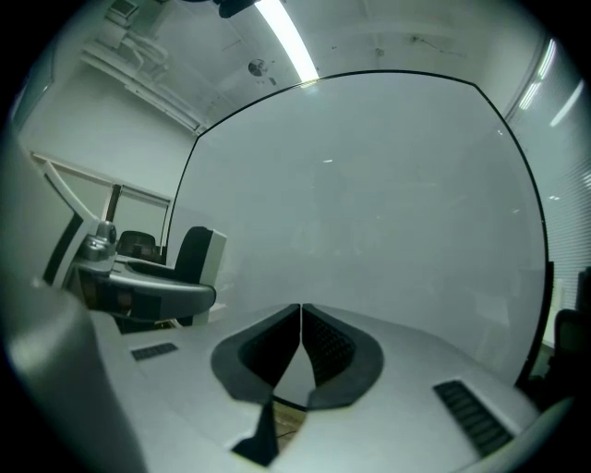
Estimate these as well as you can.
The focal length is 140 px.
How far into the scene is the spot at pixel (x=352, y=269), counting from the camera? Answer in cm. Answer: 19.7 centimetres.
Verify: the held eraser seen at (x=195, y=257) has smaller depth from the camera than the spot at pixel (x=355, y=184). Answer: Yep.
Report the depth value at the spot at pixel (x=223, y=301). Answer in cm. Answer: 28.2 centimetres.
is the spot at pixel (x=200, y=270) nearer to camera compared to the spot at pixel (x=323, y=124) Answer: Yep.
Need depth of the spot at pixel (x=259, y=289) from the camera. Answer in cm. Answer: 25.1 centimetres.
Under 10 centimetres from the camera, the spot at pixel (x=366, y=205)? Answer: Nope.
I'm wondering how far the spot at pixel (x=323, y=124) is from the held eraser seen at (x=195, y=257). Answer in cm. Answer: 34.0 centimetres.
Quick check: how far is the spot at pixel (x=352, y=269) from the spot at pixel (x=366, y=205)? Answer in cm. Answer: 10.0 centimetres.
